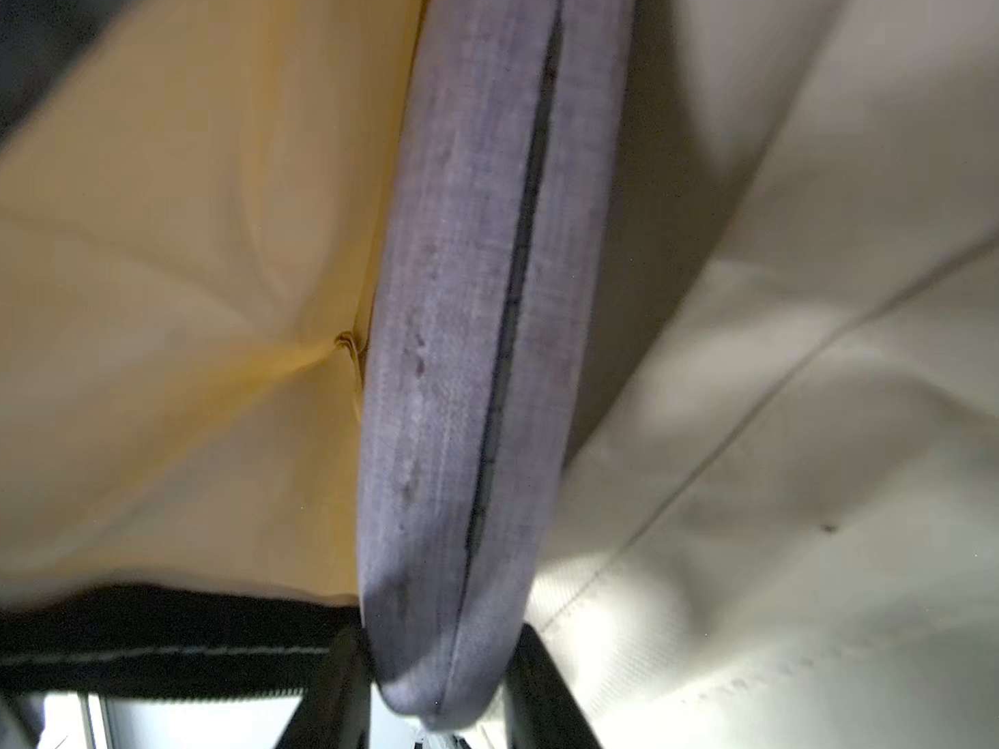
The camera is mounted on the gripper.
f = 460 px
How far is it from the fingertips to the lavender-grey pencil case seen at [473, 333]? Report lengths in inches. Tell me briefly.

Around 2.5 in, I'd say.

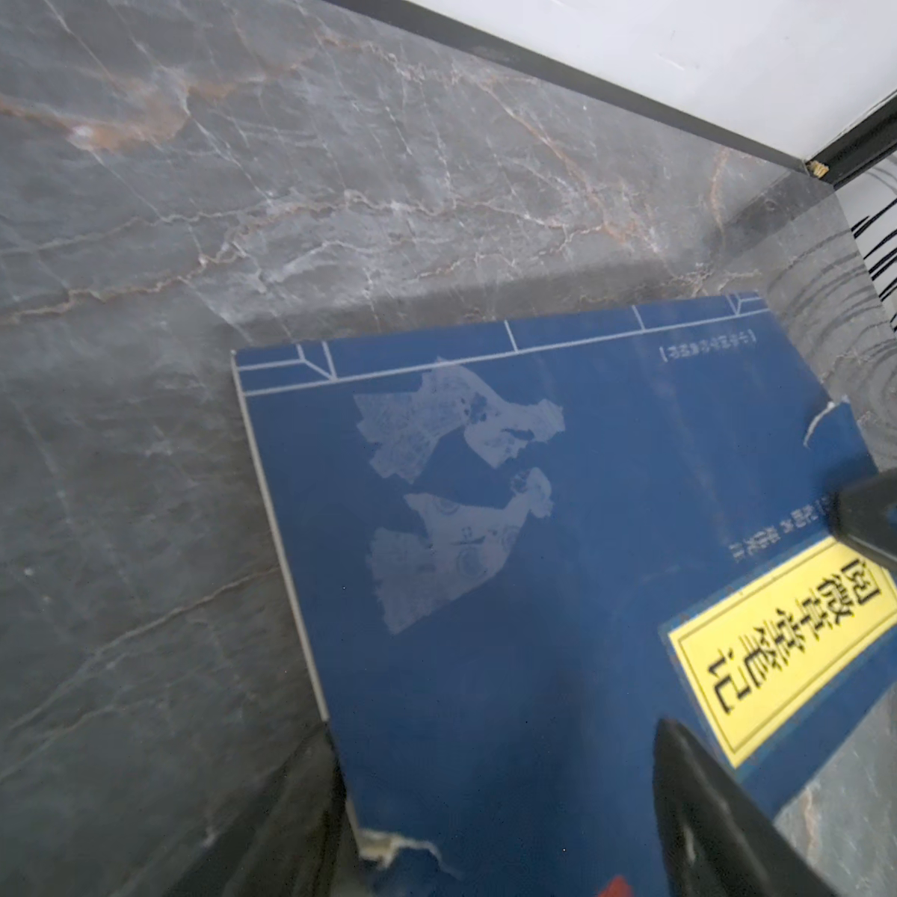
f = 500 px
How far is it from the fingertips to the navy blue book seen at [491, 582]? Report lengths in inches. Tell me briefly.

Around 1.2 in, I'd say.

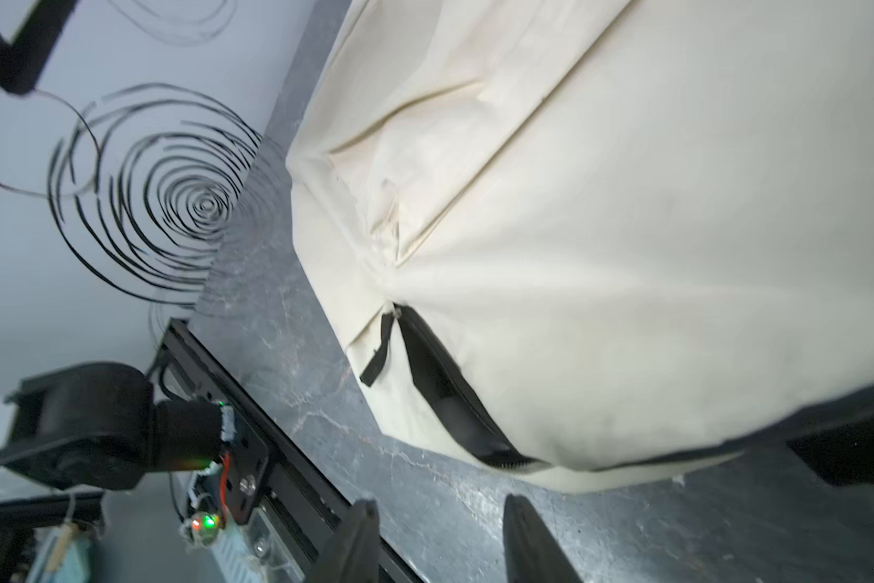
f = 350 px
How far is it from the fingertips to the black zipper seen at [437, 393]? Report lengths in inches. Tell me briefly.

Around 3.8 in, I'd say.

